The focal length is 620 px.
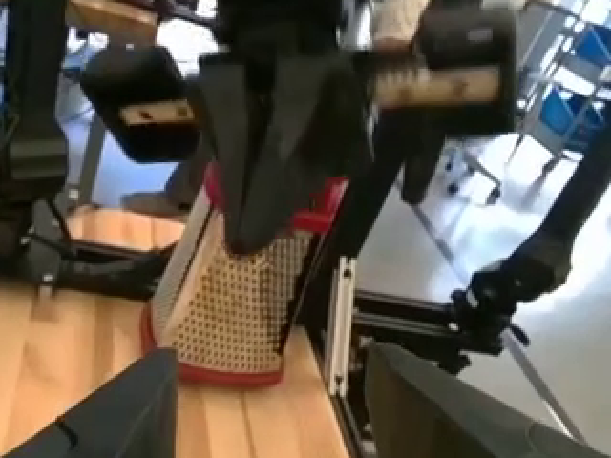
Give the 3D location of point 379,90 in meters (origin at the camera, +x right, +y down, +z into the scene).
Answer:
(0.028, -0.056, 0.260)

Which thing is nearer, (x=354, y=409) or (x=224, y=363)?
(x=224, y=363)

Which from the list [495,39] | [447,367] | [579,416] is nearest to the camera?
[495,39]

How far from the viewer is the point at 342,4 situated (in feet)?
0.883

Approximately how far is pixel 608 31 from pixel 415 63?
4.484 m

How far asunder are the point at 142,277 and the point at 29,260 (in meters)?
0.122

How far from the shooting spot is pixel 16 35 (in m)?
0.519

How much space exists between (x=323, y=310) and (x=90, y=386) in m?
0.291

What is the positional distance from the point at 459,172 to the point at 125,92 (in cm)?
398.1

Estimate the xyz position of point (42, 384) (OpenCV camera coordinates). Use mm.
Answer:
(-238, 141, 526)

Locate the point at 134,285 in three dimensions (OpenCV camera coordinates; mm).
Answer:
(-191, 62, 669)

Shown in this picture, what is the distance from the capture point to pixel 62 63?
555 millimetres

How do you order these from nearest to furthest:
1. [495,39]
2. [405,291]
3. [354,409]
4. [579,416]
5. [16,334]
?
[495,39] < [16,334] < [354,409] < [579,416] < [405,291]

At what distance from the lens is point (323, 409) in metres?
0.643

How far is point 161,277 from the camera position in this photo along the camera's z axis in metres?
0.674

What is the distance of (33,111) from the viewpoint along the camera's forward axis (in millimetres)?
550

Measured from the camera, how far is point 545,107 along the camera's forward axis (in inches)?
165.53

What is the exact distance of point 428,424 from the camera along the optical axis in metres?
0.082

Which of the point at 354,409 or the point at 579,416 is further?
the point at 579,416

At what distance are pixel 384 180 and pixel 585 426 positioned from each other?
205.9 cm

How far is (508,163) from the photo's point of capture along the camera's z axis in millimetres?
4230

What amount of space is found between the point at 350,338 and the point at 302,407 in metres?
0.157

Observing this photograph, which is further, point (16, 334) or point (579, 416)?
point (579, 416)
